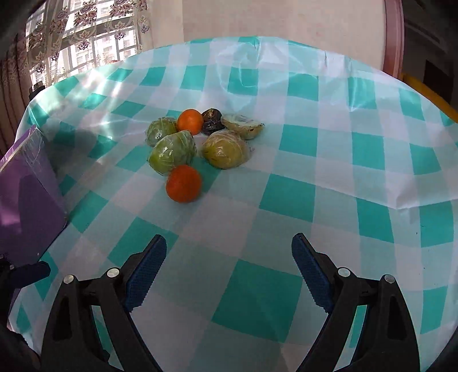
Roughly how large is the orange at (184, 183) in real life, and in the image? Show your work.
True span ≈ 3.6 cm
Edge pixels: (175, 201), (192, 168)
Span in the image = √((192 - 175)² + (201 - 168)²) = 37 px
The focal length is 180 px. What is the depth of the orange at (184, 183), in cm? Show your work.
Depth = focal length × true span / span in the image = 180 × 3.6 / 37 = 17.5 cm
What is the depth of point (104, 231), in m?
0.152
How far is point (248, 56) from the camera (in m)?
0.257
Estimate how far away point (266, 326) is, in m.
0.096
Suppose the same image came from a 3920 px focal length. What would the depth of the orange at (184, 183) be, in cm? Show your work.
Depth = focal length × true span / span in the image = 3920 × 3.6 / 37 = 381.4 cm
